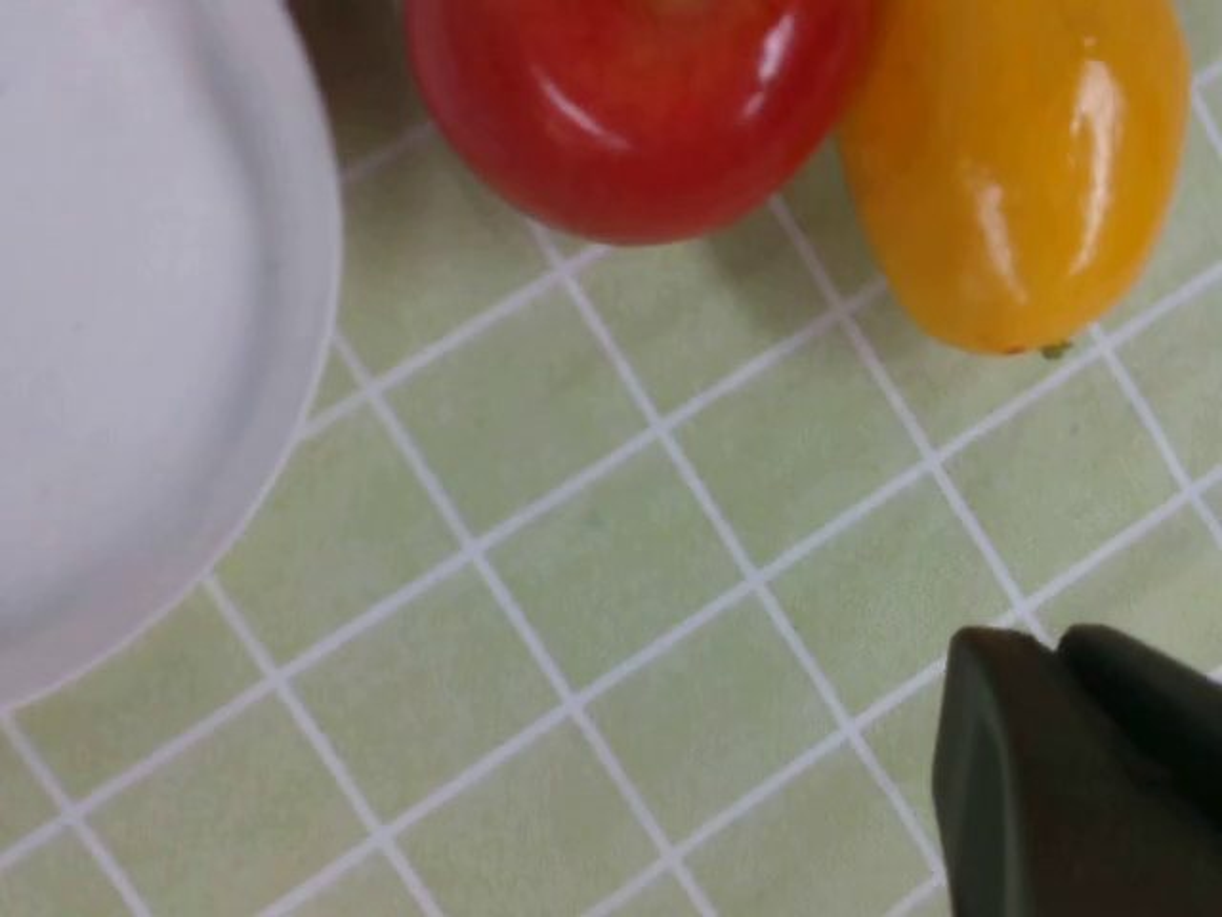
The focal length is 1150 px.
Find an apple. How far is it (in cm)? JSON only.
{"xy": [629, 106], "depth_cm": 18.9}
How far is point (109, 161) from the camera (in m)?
0.23
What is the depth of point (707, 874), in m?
0.25
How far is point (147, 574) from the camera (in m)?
0.23
